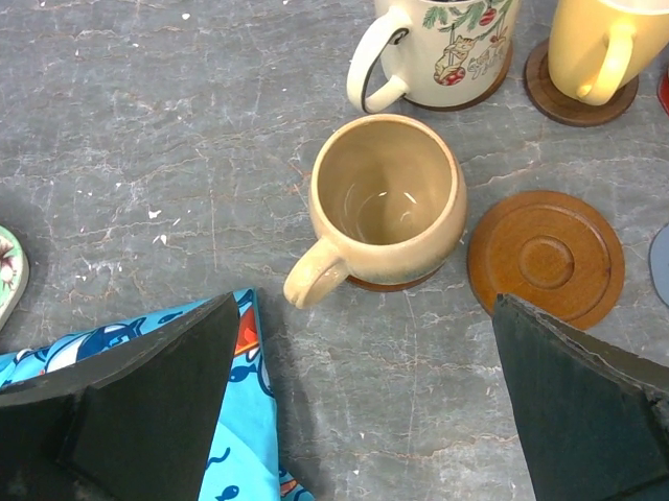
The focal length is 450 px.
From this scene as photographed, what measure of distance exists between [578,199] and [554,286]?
6.8 cm

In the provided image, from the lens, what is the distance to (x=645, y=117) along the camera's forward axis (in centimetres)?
33.9

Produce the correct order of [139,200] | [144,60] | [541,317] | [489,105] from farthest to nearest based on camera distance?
[144,60] → [139,200] → [489,105] → [541,317]

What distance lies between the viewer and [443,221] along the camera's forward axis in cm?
24.6

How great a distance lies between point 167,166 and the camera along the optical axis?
400 mm

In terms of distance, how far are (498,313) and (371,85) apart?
0.970 ft

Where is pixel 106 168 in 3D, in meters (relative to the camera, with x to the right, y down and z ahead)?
(-0.199, -0.072, 0.410)

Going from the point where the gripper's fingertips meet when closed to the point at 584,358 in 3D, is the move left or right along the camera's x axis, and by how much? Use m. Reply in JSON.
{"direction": "right", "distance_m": 0.039}

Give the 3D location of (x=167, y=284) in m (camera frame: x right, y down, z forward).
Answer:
(-0.131, 0.027, 0.369)

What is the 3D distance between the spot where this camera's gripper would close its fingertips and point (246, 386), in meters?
0.174

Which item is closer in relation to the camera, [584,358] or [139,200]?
[584,358]

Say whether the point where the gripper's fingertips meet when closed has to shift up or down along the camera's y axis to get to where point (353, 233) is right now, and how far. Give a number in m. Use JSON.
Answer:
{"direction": "up", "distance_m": 0.030}

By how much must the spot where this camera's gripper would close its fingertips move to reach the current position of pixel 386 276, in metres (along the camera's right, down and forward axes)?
(0.022, -0.002, 0.122)

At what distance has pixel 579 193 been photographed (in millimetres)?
332

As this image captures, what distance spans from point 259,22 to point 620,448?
0.449m

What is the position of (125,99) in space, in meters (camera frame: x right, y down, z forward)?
(-0.190, -0.138, 0.427)

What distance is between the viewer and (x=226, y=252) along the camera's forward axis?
368 mm

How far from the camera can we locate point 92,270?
0.384m

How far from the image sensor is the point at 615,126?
342 mm

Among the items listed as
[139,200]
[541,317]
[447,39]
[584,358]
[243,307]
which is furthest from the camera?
[139,200]

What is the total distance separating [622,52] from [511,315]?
0.217 m

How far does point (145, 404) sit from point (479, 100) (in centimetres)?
35.0

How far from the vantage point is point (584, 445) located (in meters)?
0.083

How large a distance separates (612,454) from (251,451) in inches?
9.48

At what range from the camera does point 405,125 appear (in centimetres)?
26.8

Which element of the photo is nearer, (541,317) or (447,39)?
(541,317)

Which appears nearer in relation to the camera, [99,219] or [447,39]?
[447,39]
